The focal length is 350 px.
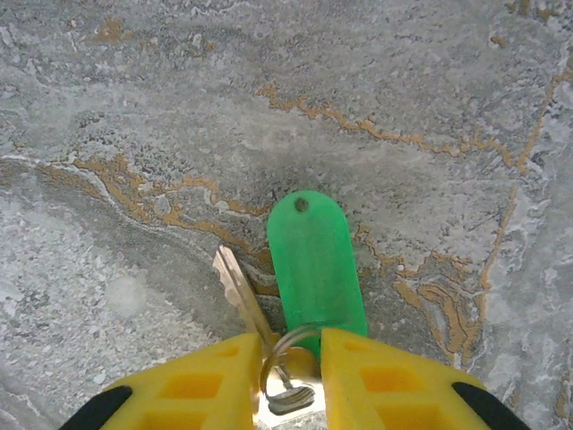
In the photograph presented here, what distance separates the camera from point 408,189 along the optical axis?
96 millimetres

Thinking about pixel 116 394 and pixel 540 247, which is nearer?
pixel 116 394

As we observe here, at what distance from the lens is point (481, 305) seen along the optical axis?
0.10m

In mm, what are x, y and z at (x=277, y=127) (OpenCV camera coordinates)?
(-3, -24, 96)

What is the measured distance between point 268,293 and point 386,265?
0.03 metres

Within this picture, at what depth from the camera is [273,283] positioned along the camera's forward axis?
3.92 inches

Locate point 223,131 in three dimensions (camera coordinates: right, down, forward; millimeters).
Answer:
(-18, -23, 97)

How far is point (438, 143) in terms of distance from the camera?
9.5 centimetres

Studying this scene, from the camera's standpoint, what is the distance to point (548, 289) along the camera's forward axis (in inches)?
3.82

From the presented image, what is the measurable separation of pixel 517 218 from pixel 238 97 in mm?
84

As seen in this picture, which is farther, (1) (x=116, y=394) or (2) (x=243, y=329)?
(2) (x=243, y=329)

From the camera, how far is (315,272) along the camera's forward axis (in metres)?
0.09

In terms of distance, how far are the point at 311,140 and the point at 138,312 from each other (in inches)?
2.76

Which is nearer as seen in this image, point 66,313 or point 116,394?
point 116,394

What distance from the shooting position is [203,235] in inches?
3.90

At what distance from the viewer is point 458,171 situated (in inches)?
3.75

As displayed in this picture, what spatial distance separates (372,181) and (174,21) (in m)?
0.07
